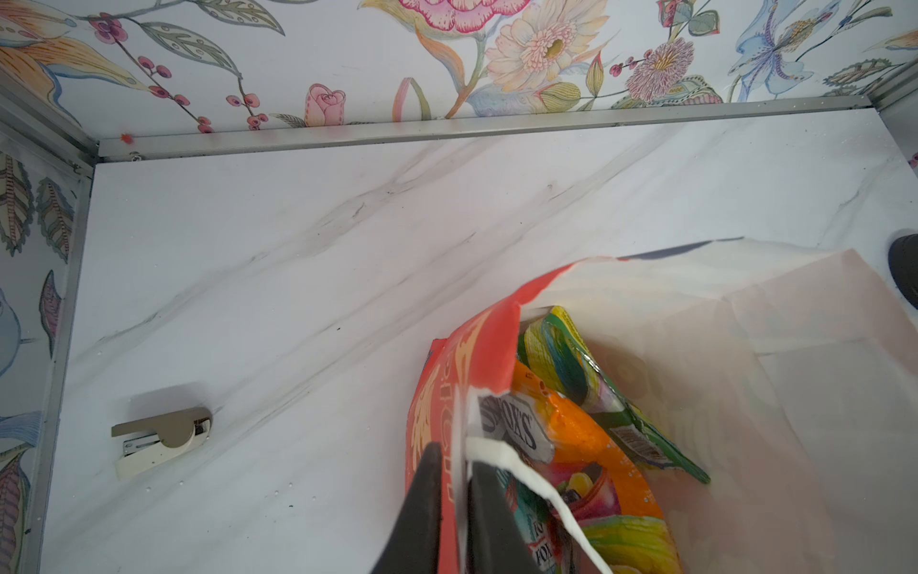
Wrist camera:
Input: Estimate the left/right move needed to align the gripper with the green packet at (552,351).
Output: Right 6.2 cm
Input: Fingertips to the small beige stapler at (180,429): how far?
Output: Approx. 28.8 cm
